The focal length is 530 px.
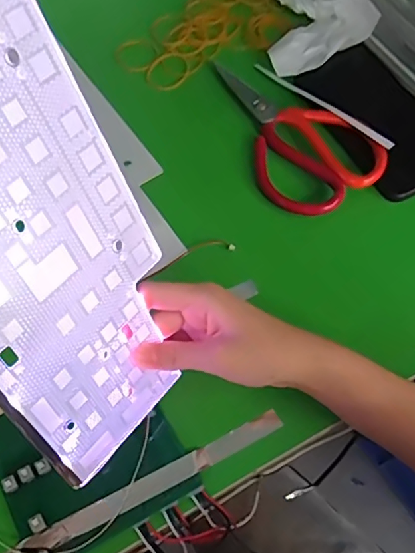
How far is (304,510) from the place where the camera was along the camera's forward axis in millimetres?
486

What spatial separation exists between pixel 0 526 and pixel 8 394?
126mm

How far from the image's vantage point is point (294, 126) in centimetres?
48.4

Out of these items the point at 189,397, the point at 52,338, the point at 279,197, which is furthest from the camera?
the point at 279,197

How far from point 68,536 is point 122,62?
440mm

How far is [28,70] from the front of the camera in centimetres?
24.5

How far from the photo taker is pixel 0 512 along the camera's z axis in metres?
0.332

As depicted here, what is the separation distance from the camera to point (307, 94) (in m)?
0.503

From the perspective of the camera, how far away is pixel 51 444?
28.6cm

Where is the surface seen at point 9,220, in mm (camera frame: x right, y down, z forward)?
(-93, -26, 248)

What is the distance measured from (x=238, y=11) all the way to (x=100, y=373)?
0.431 metres

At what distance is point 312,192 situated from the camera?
46.0 cm

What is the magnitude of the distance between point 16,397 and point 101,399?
0.187 ft

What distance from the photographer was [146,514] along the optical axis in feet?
1.088

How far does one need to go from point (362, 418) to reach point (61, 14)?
55.64 inches

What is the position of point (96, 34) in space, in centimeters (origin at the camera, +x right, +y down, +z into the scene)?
(-29.7, -63.5, 145.3)

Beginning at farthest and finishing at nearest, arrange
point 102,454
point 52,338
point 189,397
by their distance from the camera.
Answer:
point 189,397
point 102,454
point 52,338

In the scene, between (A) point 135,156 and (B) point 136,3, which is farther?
(B) point 136,3

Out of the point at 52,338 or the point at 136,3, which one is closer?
the point at 52,338

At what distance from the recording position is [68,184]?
10.59 inches

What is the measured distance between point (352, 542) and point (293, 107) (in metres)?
0.394

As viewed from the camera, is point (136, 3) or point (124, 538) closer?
point (124, 538)

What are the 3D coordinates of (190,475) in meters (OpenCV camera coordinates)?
(-0.011, 0.131, 0.342)
